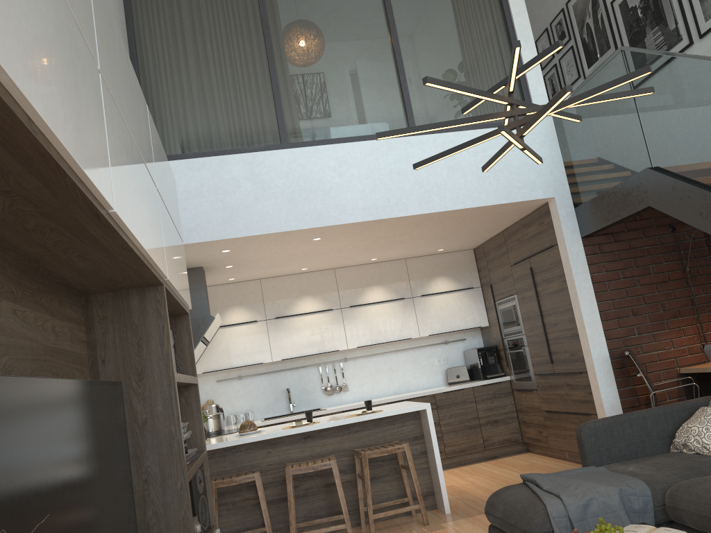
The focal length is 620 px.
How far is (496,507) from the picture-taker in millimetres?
3339

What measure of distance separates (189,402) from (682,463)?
270cm

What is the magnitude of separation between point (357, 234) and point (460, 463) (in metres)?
2.91

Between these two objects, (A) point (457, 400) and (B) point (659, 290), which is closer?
(B) point (659, 290)

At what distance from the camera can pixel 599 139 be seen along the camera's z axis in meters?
5.03

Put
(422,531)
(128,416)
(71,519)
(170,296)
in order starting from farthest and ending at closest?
(422,531) → (170,296) → (128,416) → (71,519)

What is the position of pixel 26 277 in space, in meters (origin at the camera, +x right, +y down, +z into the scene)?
(-0.98, 0.03, 1.83)

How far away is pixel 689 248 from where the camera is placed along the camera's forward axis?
17.7 feet

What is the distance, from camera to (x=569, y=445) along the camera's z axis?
229 inches

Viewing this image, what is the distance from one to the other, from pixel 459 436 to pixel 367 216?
2962 millimetres

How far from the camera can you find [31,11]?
105cm

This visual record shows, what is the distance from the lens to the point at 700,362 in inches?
212

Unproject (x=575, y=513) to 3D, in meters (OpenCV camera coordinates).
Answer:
(1.04, 1.17, 2.92)

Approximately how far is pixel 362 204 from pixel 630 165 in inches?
83.0

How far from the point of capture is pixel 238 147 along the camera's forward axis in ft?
16.8

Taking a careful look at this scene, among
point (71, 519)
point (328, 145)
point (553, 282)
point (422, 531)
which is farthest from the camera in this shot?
point (553, 282)

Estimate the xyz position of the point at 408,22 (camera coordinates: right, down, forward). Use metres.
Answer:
(0.48, -2.22, 5.61)

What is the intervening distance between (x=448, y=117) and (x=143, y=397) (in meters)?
3.95

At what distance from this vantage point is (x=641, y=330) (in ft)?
17.5

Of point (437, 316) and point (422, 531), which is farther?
point (437, 316)

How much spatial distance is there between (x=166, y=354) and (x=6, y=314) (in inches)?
33.9

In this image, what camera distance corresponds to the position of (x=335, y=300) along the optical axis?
23.2 ft

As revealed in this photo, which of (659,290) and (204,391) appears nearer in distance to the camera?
(659,290)
